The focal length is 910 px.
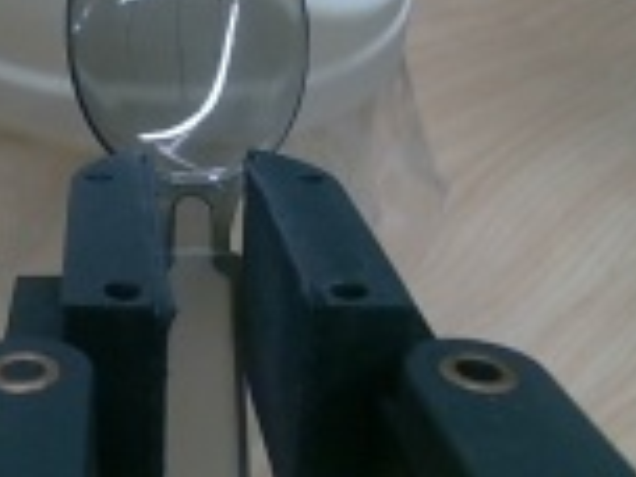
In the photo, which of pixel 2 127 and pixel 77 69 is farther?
pixel 2 127

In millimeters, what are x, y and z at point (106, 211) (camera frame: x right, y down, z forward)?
(-22, -3, 92)

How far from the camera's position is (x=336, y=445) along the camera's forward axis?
0.272ft

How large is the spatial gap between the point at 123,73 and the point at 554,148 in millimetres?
348

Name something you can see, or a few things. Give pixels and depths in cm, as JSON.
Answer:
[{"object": "spork", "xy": [182, 31], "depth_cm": 15.3}]

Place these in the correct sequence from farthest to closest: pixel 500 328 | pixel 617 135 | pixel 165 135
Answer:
pixel 617 135, pixel 500 328, pixel 165 135

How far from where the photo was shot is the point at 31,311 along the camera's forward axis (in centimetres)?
8.2

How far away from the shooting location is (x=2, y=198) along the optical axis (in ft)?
0.659

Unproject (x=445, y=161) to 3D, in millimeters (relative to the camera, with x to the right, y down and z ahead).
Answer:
(55, -36, 436)

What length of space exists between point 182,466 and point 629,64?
0.506 metres

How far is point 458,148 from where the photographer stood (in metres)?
0.447

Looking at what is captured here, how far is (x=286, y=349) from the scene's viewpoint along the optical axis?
0.086m

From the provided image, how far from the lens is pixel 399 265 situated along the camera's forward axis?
36.9cm

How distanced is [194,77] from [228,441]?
0.073 meters

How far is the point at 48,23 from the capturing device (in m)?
0.178

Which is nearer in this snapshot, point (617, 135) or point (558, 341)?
point (558, 341)

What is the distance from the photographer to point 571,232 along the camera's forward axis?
41.1 cm

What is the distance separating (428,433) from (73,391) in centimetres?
2.6
